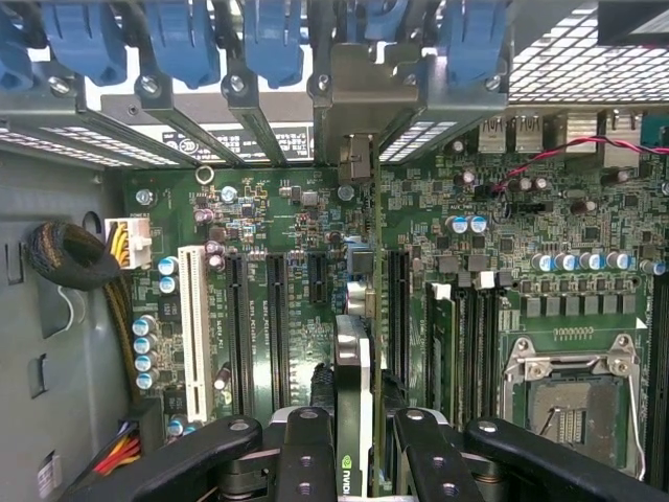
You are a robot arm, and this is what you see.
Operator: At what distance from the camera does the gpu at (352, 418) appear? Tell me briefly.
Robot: 13.3 centimetres or so.
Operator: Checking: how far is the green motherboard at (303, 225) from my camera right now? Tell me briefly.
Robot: Roughly 20.8 centimetres.
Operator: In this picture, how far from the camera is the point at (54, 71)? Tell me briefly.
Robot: That's 9.2 centimetres.
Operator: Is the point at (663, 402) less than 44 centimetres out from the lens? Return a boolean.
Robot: true
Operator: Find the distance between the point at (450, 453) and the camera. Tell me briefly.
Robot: The depth is 8.6 centimetres.
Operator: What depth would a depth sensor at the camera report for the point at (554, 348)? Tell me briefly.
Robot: I'd estimate 21.9 centimetres.
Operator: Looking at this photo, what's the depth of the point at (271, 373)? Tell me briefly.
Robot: The camera is 21.4 centimetres from the point at (271, 373).
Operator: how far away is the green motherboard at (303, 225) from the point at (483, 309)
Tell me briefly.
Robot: 10.2 centimetres or so.
